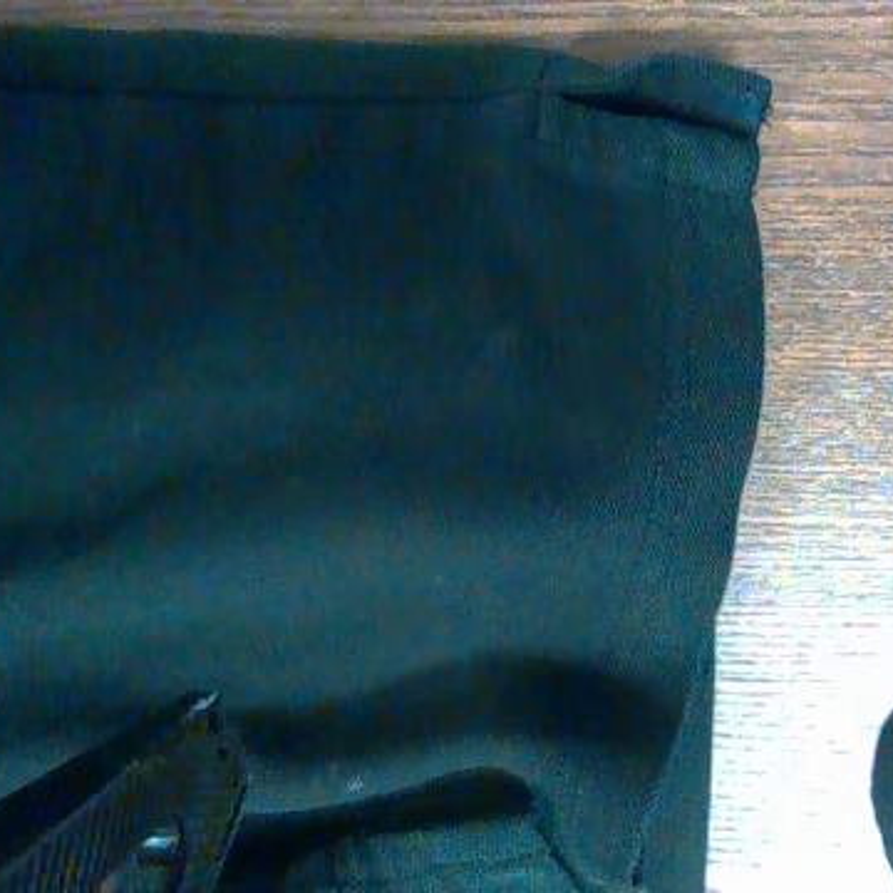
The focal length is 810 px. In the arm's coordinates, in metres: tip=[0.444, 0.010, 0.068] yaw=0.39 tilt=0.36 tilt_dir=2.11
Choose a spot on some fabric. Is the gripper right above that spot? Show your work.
Fabric: at (269, 318)
Spot straight below the gripper: (575, 590)
Error right in the picture ~ -0.063 m
Error up in the picture ~ 0.055 m
Picture right, in the arm's axes = (cos(yaw), sin(yaw)) = (cos(0.39), sin(0.39)) = (0.925, 0.380)
Picture up, in the arm's axes = (-sin(yaw), cos(yaw)) = (-0.380, 0.925)
Move = error right * picture right + error up * picture up = -0.063 * (0.925, 0.380) + 0.055 * (-0.380, 0.925) = (-0.079, 0.027) m
Goal = tip + move = (0.444, 0.010) + (-0.079, 0.027) = (0.365, 0.037) m
Distance to move = sqrt((-0.079)**2 + 0.027**2) = 0.083 m
Lined up (within 0.02 m)? 0.083 >= 0.02, so no
